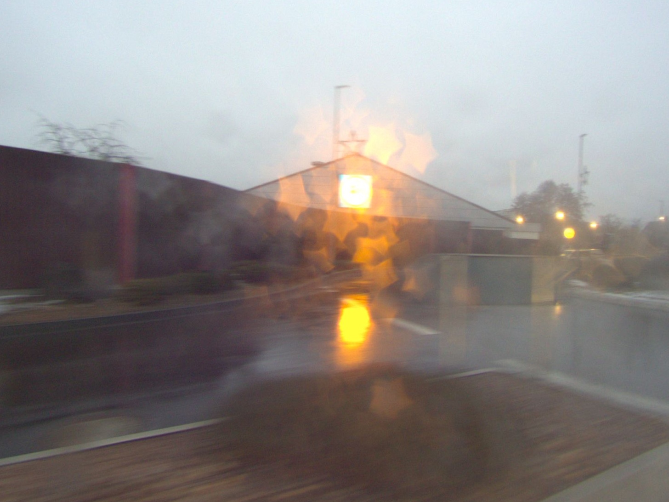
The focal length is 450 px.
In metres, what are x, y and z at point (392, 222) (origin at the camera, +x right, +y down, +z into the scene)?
(3.64, -1.76, 28.96)

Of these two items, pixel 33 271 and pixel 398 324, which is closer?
pixel 398 324

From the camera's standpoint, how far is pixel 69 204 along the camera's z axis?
9632 millimetres

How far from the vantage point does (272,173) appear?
34264 millimetres

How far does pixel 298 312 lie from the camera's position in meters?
16.4

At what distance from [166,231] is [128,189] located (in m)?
1.46

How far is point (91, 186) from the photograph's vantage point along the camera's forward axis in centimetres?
996

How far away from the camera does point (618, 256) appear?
553 inches

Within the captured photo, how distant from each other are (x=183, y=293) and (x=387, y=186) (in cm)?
2704

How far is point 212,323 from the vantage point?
1146cm

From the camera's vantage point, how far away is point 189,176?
12.5m

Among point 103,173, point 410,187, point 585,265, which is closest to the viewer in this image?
point 103,173

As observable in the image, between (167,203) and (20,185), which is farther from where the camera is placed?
(167,203)

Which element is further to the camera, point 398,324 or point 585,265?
point 585,265

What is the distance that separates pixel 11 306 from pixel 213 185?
5516mm

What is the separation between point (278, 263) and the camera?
45.7 ft

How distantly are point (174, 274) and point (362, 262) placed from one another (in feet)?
45.1

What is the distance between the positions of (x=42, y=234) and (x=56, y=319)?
2.98 meters

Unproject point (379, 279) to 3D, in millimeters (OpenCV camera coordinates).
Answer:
(2354, 1457, 24313)

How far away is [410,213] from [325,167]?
7392mm

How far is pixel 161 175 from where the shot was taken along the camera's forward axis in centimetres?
1163

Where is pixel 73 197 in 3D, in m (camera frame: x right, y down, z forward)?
(-5.79, -1.13, 9.69)

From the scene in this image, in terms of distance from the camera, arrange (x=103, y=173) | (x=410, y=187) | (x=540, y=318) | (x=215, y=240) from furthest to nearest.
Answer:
(x=410, y=187), (x=215, y=240), (x=103, y=173), (x=540, y=318)
